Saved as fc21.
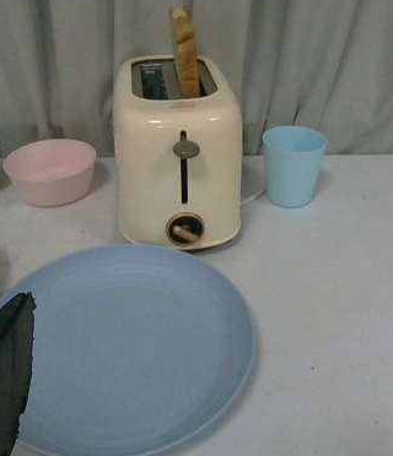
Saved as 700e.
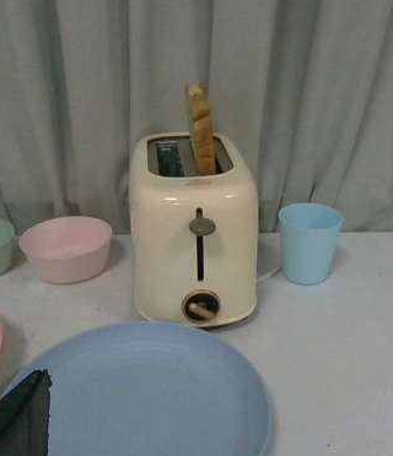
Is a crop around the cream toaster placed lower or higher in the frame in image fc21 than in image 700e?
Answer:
higher
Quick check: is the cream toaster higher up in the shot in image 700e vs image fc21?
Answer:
no
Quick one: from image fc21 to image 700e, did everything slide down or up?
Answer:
down
